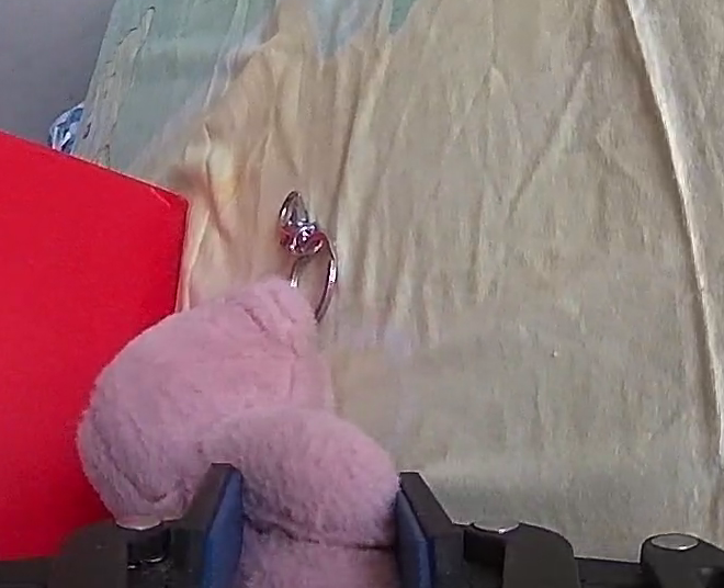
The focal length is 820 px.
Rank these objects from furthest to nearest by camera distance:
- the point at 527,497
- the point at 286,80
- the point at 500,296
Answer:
the point at 286,80
the point at 500,296
the point at 527,497

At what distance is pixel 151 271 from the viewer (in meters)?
0.327

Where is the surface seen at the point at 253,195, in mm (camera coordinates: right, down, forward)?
(-38, -35, 288)

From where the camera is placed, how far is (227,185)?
31.4 centimetres

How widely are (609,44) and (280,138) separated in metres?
0.150

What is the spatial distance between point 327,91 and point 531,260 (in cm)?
12.6

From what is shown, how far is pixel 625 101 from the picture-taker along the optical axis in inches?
5.83

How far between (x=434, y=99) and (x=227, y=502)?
0.408 feet

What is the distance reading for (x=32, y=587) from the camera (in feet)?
0.275

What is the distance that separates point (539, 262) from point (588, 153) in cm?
2.4

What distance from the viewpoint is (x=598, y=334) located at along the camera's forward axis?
0.454 ft

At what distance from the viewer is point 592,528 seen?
0.414 ft

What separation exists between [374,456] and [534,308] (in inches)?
1.72

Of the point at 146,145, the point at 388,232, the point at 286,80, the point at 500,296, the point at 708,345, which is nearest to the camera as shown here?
the point at 708,345

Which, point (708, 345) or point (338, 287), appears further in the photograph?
point (338, 287)

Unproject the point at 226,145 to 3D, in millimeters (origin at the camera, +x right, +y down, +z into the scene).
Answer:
(-55, -61, 327)

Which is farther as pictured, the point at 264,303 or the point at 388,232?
the point at 388,232

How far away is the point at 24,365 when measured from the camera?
0.278m

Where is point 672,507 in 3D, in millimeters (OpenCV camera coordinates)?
(47, 32, 115)

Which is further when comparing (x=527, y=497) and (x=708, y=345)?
(x=527, y=497)

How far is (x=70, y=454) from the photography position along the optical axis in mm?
277

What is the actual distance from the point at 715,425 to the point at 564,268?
4.7 centimetres

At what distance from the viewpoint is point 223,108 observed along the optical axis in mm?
338
